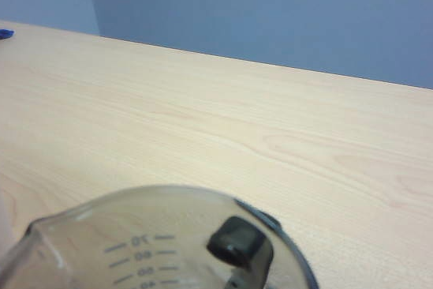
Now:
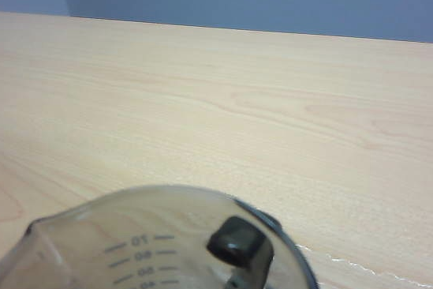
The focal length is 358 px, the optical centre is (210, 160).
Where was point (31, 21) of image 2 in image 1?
[70, 41]
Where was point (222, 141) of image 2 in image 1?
[256, 187]
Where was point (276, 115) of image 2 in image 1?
[306, 163]
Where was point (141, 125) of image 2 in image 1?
[180, 164]
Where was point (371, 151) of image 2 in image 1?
[396, 209]
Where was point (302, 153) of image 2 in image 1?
[331, 206]
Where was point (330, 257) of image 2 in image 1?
out of view
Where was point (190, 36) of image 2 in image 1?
[222, 69]
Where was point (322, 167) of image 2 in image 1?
[350, 222]
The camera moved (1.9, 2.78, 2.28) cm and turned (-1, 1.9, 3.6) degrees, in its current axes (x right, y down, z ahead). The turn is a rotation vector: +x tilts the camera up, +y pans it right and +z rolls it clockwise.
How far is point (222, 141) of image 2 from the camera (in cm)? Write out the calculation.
In image 1: (256, 187)
Lens distortion: small
With the camera's turn undone = (256, 187) rotated by (1, -1.9, -3.6) degrees = (245, 178)
Disparity in y = 178 - 141 = 37 px
Pixels from centre = 178 - 160 = 18 px
Depth = (focal length * move down - pixels from centre * move ahead) / disparity = (358 * 2.78 - 18 * 2.28) / 37 = (995.24 - 41.04) / 37 = 954.2 / 37 = 25.8 cm
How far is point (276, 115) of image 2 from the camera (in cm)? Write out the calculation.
In image 1: (306, 163)
Lens distortion: small
With the camera's turn undone = (306, 163) rotated by (1, -1.9, -3.6) degrees = (293, 151)
Disparity in y = 151 - 115 = 36 px
Pixels from centre = 151 - 160 = -9 px
Depth = (focal length * move down - pixels from centre * move ahead) / disparity = (358 * 2.78 - (-9) * 2.28) / 36 = (995.24 - (-20.52)) / 36 = 1015.76 / 36 = 28.2 cm
